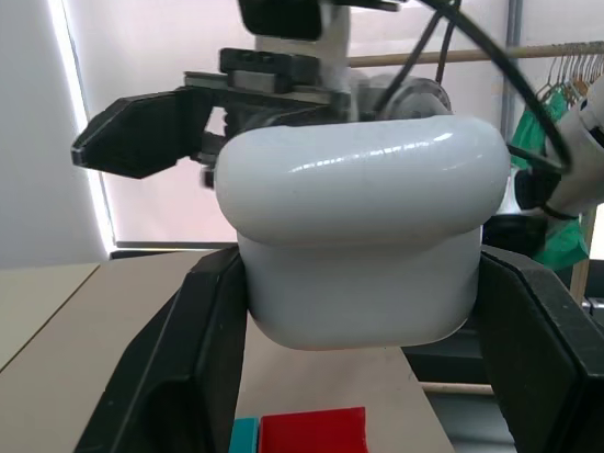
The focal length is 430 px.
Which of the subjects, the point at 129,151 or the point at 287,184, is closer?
the point at 287,184

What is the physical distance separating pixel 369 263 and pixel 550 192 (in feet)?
1.035

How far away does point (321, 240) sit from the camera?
0.257 ft

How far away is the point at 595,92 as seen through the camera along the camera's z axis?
0.962ft

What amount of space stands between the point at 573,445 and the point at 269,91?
0.148 metres

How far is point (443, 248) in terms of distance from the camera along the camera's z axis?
0.084 m

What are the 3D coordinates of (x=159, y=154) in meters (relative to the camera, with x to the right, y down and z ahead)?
(-0.054, -0.028, 0.167)

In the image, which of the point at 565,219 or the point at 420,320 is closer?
the point at 420,320

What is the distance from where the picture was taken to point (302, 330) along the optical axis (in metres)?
0.093

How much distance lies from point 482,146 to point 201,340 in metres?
0.057

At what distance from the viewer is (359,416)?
0.284 m

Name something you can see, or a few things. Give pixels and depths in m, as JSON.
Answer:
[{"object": "white case", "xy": [360, 234], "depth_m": 0.076}]

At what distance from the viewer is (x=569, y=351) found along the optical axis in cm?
6.0

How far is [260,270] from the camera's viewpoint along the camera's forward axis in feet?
0.292

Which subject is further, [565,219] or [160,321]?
[565,219]

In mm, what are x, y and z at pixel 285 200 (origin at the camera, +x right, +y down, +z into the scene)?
(-3, -5, 75)

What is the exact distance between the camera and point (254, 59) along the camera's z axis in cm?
17.5
